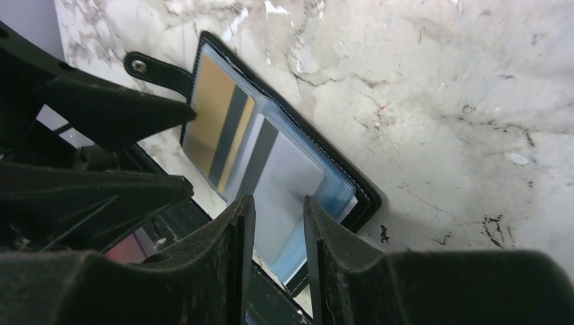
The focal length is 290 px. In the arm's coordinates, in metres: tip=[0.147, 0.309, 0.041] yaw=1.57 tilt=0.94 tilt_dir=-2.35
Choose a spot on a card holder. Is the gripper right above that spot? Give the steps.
Card holder: pixel (262, 155)
Spot straight below the gripper: (312, 188)
Offset right in the picture: about -0.031 m
Offset up in the picture: about 0.016 m
Picture right, in the arm's axes = (cos(yaw), sin(yaw)) = (cos(1.57), sin(1.57)) = (0.001, 1.000)
Picture up, in the arm's axes = (-sin(yaw), cos(yaw)) = (-1.000, 0.001)
Move = offset right * picture right + offset up * picture up = -0.031 * (0.001, 1.000) + 0.016 * (-1.000, 0.001) = (-0.016, -0.031) m
New position = tip + move = (0.147, 0.309) + (-0.016, -0.031) = (0.131, 0.278) m
Length of the move = sqrt((-0.016)^2 + (-0.031)^2) = 0.035 m
Lined up (within 0.02 m)? 0.035 >= 0.02, so no
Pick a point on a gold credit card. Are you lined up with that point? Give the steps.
Gold credit card: pixel (222, 104)
Spot straight below the gripper: (312, 188)
Offset right in the picture: about -0.067 m
Offset up in the picture: about 0.045 m
Picture right, in the arm's axes = (cos(yaw), sin(yaw)) = (cos(1.57), sin(1.57)) = (0.001, 1.000)
Picture up, in the arm's axes = (-sin(yaw), cos(yaw)) = (-1.000, 0.001)
Move = offset right * picture right + offset up * picture up = -0.067 * (0.001, 1.000) + 0.045 * (-1.000, 0.001) = (-0.045, -0.067) m
New position = tip + move = (0.147, 0.309) + (-0.045, -0.067) = (0.102, 0.242) m
Length of the move = sqrt((-0.045)^2 + (-0.067)^2) = 0.081 m
Lined up (within 0.02 m)? 0.081 >= 0.02, so no
